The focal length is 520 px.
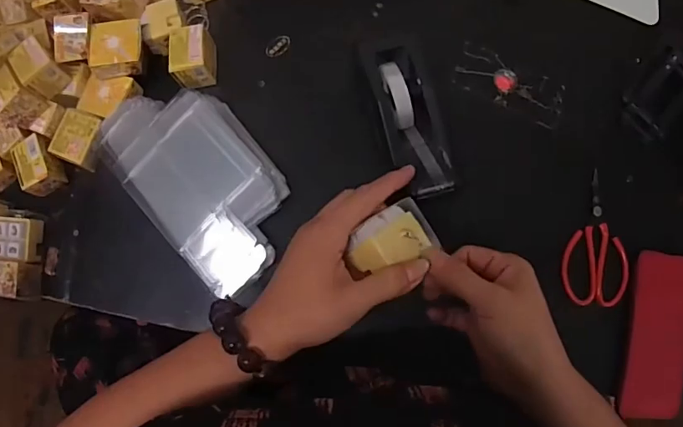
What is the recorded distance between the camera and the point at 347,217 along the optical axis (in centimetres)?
36.2

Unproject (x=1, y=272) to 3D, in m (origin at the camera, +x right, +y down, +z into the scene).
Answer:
(-0.332, 0.050, 0.420)

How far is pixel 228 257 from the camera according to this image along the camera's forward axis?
42.5cm

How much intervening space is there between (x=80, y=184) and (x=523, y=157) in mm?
441

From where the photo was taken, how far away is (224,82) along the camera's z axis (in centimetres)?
49.6

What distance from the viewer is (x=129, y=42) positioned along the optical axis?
43.0 centimetres

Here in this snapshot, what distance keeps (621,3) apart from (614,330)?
367mm

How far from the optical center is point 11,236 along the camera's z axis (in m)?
0.430

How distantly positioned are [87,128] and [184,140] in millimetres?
113

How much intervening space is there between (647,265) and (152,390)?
45.0 cm

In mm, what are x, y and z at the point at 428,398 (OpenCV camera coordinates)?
(50, 104, 277)

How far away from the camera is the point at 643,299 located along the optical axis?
432 mm

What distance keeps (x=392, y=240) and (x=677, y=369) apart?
1.091 ft

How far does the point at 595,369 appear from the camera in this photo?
45.0 centimetres

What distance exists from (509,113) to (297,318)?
30.0cm

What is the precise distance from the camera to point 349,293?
33.3 centimetres

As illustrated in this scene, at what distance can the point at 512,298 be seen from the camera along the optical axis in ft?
1.063

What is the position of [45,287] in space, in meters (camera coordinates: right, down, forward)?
(-0.305, 0.071, 0.465)
